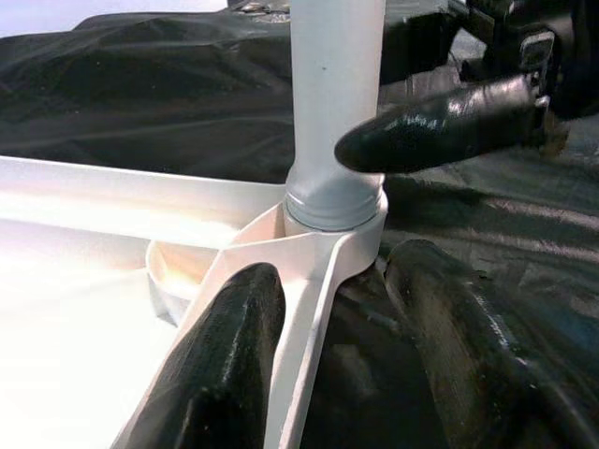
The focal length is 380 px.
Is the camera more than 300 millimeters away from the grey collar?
no
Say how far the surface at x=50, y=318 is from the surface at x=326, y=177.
My estimate is 140 millimeters.
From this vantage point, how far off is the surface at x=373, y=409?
Its depth is about 144 millimeters.
